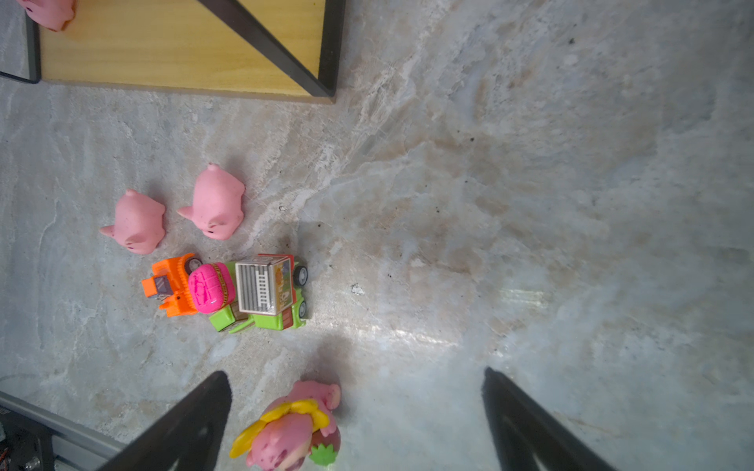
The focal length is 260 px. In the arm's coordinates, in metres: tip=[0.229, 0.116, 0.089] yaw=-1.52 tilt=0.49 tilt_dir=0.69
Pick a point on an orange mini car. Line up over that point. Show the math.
Orange mini car: at (166, 285)
Going straight down, the gripper lands at: (392, 309)
Gap right in the image: about -0.160 m
Gap up in the image: about 0.009 m
Image right, in the arm's axes = (cos(yaw), sin(yaw)) = (cos(-1.52), sin(-1.52)) = (0.051, -0.999)
Image up, in the arm's axes = (-sin(yaw), cos(yaw)) = (0.999, 0.051)
Move = gap right * image right + gap up * image up = -0.160 * (0.051, -0.999) + 0.009 * (0.999, 0.051) = (0.001, 0.160) m
Goal = tip + move = (0.229, 0.116) + (0.001, 0.160) = (0.230, 0.276) m
Distance to move = sqrt(0.001^2 + 0.160^2) = 0.160 m
Lined up already (within 0.02 m)? 0.160 >= 0.02, so no
